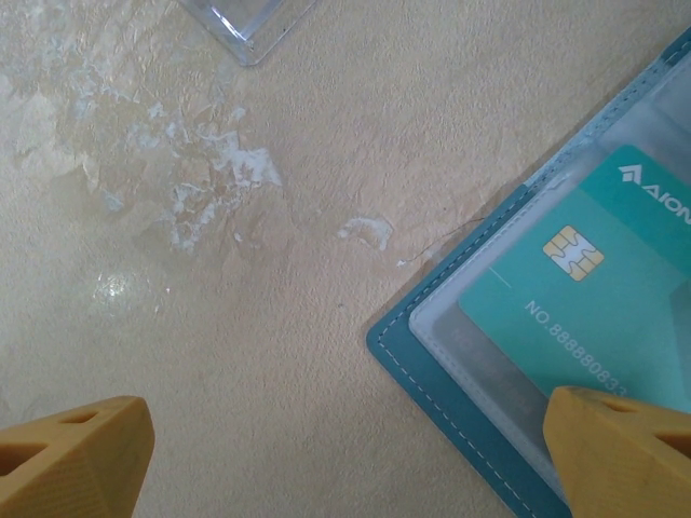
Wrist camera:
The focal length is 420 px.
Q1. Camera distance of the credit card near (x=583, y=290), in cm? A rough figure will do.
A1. roughly 10 cm

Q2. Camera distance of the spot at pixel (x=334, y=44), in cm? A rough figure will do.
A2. roughly 13 cm

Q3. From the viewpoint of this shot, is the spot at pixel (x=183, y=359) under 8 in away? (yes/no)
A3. yes

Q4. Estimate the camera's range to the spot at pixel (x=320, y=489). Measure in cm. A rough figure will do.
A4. roughly 12 cm

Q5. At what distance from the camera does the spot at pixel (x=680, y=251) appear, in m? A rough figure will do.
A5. roughly 0.09 m

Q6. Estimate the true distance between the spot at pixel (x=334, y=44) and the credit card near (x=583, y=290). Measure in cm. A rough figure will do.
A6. roughly 10 cm

